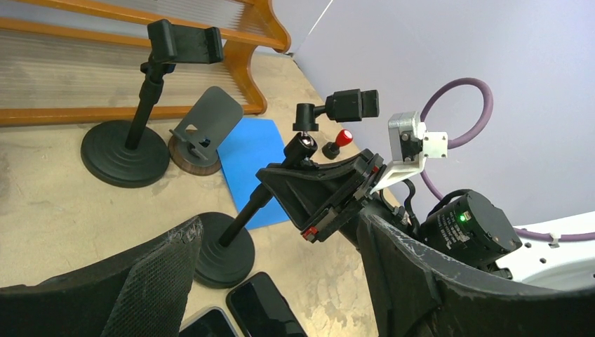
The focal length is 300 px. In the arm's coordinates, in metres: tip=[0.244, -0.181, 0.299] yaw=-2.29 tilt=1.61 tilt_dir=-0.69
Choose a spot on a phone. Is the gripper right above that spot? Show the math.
Phone: pixel (263, 315)
Where the gripper would land: below the image
Offset right in the image ≈ 0.127 m
Offset up in the image ≈ 0.063 m
Image right, in the arm's axes = (cos(yaw), sin(yaw)) = (cos(-2.29), sin(-2.29)) = (-0.659, -0.752)
Image up, in the arm's axes = (-sin(yaw), cos(yaw)) = (0.752, -0.659)
Move = offset right × image right + offset up × image up = 0.127 × (-0.659, -0.752) + 0.063 × (0.752, -0.659) = (-0.036, -0.137) m
New position = tip + move = (0.244, -0.181) + (-0.036, -0.137) = (0.208, -0.318) m
Distance to move = √((-0.036)² + (-0.137)²) = 0.142 m
Lined up (within 0.02 m)? 0.142 ≥ 0.02, so no
